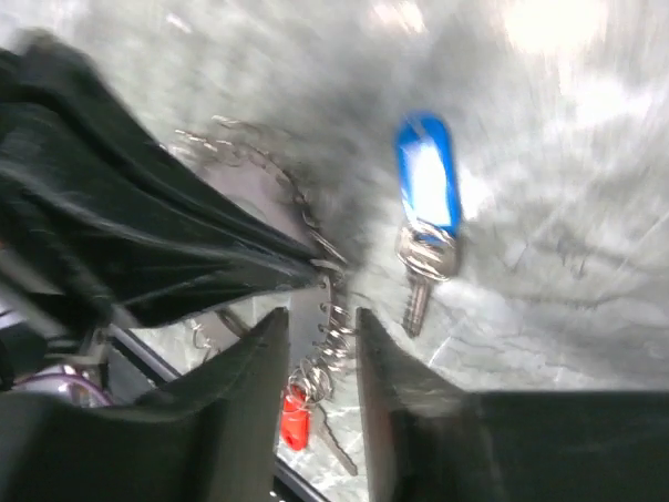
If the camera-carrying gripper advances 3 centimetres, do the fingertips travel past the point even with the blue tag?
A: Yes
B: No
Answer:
B
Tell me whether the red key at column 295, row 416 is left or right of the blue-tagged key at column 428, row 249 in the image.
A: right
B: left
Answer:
B
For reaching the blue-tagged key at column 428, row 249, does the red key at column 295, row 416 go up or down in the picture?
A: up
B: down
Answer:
A
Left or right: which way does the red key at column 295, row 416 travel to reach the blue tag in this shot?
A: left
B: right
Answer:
B
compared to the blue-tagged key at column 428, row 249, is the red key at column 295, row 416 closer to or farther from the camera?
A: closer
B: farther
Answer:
B
